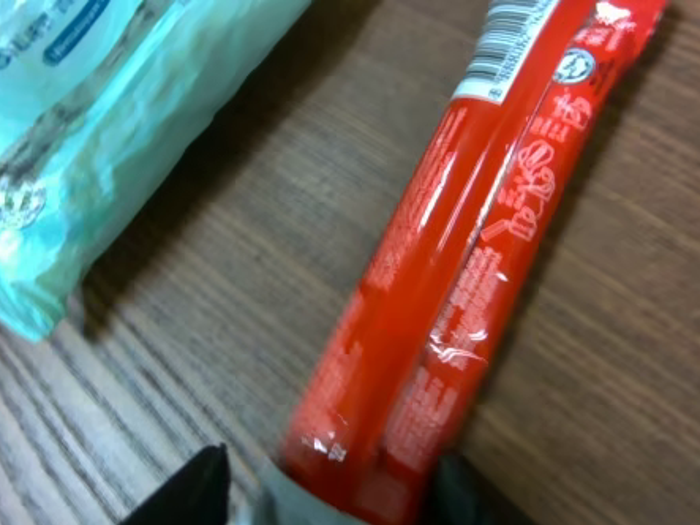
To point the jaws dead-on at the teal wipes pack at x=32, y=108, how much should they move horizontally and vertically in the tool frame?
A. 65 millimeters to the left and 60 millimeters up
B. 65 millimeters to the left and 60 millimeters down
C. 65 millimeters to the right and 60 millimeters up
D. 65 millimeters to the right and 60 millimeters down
A
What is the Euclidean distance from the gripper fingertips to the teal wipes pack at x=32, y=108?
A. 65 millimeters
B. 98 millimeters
B
